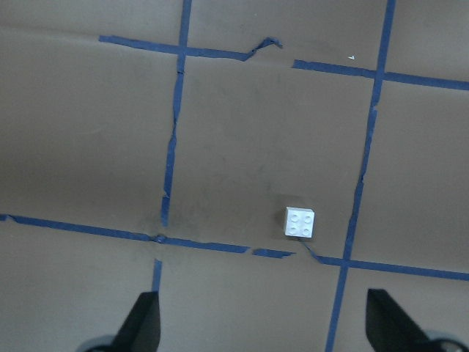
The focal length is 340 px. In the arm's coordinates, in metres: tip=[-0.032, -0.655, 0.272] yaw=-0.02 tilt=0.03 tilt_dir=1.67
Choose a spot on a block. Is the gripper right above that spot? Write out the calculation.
Block: pixel (298, 218)
Spot straight below the gripper: (247, 204)
Offset right in the picture: about 0.061 m
Offset up in the picture: about -0.014 m
Picture right, in the arm's axes = (cos(yaw), sin(yaw)) = (cos(-0.02), sin(-0.02)) = (1.000, -0.020)
Picture up, in the arm's axes = (-sin(yaw), cos(yaw)) = (0.020, 1.000)
Move = offset right * picture right + offset up * picture up = 0.061 * (1.000, -0.020) + (-0.014) * (0.020, 1.000) = (0.061, -0.015) m
New position = tip + move = (-0.032, -0.655) + (0.061, -0.015) = (0.029, -0.670) m
Length of the move = sqrt(0.061^2 + (-0.015)^2) = 0.063 m
Lined up (within 0.02 m)? 0.063 >= 0.02, so no
